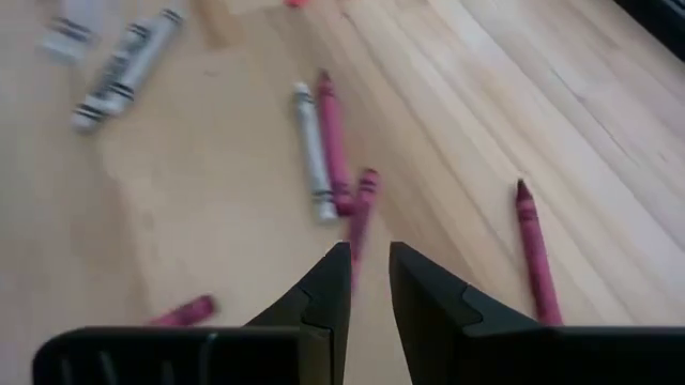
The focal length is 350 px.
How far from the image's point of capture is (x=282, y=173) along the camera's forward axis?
0.583ft

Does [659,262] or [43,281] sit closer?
[43,281]

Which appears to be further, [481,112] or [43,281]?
[481,112]

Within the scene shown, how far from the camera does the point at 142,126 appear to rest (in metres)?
0.180

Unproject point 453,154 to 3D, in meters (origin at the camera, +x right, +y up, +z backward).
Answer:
(0.063, 0.023, -0.197)

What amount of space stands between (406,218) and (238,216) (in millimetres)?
82

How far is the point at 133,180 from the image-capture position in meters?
0.166

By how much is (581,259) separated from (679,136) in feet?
0.430

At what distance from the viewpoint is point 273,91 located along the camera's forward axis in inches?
7.89

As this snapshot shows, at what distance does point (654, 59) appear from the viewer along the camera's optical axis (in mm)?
260

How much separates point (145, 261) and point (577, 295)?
8.00 inches

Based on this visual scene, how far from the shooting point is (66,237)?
151 millimetres

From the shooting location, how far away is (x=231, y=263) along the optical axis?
0.155m

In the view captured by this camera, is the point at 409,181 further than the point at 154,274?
Yes

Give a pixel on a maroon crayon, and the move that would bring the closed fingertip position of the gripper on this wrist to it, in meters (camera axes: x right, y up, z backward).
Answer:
[363,209], offset (0.000, 0.011, -0.061)

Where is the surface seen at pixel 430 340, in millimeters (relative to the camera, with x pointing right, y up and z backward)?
(18, -30, -71)

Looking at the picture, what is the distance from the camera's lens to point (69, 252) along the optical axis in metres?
0.148

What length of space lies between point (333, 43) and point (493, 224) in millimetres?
147
